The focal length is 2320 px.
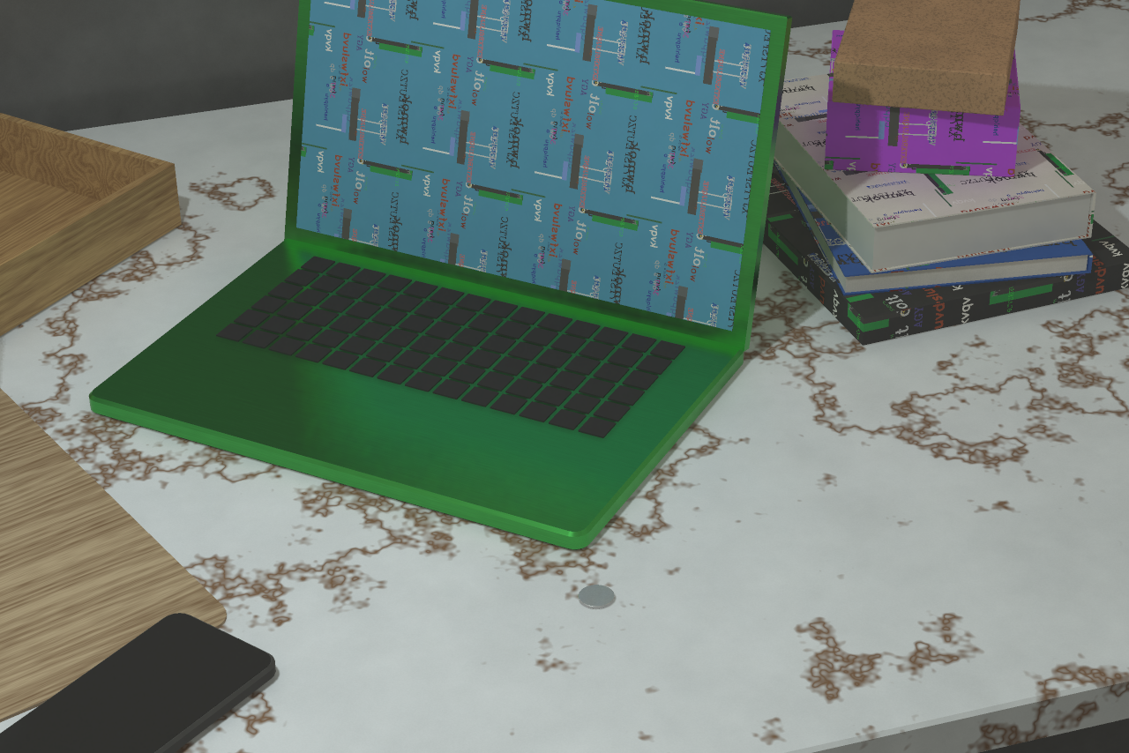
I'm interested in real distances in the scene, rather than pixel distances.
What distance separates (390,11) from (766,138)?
25.9 cm

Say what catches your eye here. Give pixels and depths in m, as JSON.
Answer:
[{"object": "box", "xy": [928, 55], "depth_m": 1.434}]

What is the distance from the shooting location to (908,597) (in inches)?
47.22

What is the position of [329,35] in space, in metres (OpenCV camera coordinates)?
(-0.149, -0.216, 1.468)

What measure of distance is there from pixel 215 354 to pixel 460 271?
0.17m

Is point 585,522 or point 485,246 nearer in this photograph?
point 585,522

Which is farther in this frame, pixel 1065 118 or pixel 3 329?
pixel 1065 118

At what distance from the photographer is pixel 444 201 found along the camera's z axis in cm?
146.0

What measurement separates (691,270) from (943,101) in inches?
7.50

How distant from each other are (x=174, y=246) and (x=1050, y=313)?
0.57 meters

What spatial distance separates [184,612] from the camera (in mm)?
1195

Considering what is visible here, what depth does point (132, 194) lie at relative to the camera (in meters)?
1.51

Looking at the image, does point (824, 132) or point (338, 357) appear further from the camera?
point (824, 132)

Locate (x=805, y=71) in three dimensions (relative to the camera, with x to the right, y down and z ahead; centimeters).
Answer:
(18.3, -23.1, 176.2)

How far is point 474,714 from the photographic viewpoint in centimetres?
112.5

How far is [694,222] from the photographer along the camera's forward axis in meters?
1.39

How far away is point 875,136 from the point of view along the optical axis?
1.46 meters

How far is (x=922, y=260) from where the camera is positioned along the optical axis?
143.1 centimetres
